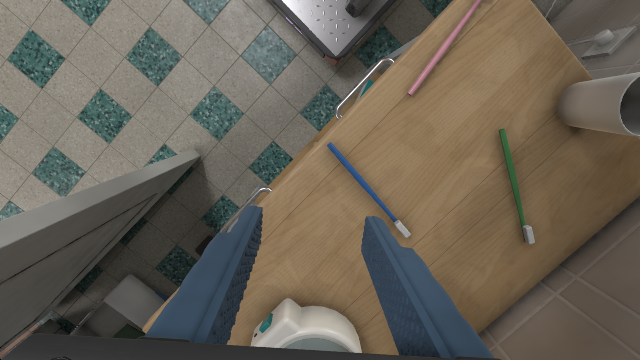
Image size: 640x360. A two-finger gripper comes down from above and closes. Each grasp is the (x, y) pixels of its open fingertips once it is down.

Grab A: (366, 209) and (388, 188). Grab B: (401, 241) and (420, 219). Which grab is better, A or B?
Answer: A

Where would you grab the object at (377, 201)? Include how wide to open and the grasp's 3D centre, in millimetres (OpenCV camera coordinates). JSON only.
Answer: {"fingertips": [[359, 196], [377, 181]], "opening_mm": 32, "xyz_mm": [69, 13, 469]}

